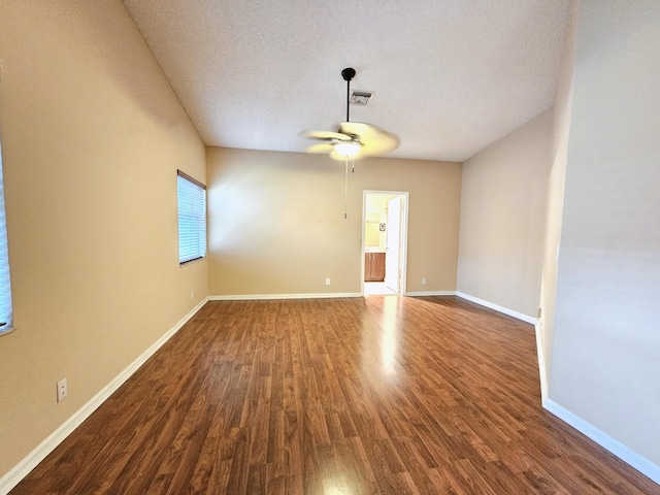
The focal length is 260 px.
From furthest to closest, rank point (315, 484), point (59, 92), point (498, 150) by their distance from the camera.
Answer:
point (498, 150)
point (59, 92)
point (315, 484)

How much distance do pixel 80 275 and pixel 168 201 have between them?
1.52m

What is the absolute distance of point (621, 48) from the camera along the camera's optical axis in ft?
4.94

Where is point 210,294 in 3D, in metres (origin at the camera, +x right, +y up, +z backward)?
(-2.16, -0.85, -4.75)

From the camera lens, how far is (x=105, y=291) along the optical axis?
1.95 meters

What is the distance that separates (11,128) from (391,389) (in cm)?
279

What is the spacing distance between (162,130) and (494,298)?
5.29 meters

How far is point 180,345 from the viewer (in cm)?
288

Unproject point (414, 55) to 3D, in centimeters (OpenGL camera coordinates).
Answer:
(81, 186, -253)

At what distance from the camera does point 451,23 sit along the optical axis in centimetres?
220

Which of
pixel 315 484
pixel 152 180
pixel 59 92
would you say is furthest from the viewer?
pixel 152 180

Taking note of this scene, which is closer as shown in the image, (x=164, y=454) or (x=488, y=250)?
(x=164, y=454)

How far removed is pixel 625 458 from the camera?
57.7 inches

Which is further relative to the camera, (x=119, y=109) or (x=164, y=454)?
(x=119, y=109)

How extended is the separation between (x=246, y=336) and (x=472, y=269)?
13.7 ft

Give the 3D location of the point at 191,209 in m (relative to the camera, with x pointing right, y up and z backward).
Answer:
(-2.08, 0.56, -3.93)

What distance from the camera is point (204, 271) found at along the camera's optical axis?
4535 millimetres

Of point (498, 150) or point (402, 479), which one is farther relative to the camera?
point (498, 150)

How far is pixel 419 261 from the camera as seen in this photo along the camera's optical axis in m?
5.33

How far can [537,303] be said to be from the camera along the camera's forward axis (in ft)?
11.8

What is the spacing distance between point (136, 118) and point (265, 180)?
2488 mm

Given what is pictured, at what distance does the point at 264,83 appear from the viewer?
292cm

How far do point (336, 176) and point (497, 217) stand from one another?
112 inches
